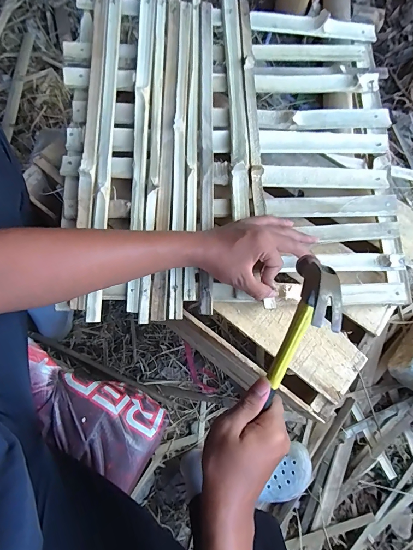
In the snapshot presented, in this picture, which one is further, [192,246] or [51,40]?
[51,40]

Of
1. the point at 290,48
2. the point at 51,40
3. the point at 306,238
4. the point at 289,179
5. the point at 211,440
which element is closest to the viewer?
the point at 211,440

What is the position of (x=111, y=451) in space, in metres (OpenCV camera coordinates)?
(-0.153, 0.286, 0.509)

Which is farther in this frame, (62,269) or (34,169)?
(34,169)

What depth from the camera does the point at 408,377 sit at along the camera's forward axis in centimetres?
71.0

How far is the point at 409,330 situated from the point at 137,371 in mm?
664

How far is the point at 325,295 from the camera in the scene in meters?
0.271

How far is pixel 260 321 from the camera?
47.3 cm

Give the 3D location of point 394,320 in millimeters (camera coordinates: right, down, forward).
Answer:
(459, 113, 801)

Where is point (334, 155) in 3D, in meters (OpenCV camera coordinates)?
(0.199, -0.185, 0.527)

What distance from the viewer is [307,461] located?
0.662m

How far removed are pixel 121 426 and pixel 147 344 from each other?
0.278 metres

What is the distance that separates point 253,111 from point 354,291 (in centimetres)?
31.4

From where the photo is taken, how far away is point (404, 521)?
0.702 meters

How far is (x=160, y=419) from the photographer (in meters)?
0.562

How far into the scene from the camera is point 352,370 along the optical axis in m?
0.457

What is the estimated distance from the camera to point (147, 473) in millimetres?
702

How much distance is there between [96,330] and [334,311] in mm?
647

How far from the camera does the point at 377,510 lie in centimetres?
70.0

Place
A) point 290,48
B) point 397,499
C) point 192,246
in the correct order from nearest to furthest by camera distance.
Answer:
1. point 192,246
2. point 290,48
3. point 397,499

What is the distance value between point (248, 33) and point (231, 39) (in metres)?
0.031

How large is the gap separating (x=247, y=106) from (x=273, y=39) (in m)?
0.155

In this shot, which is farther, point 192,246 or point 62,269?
point 192,246
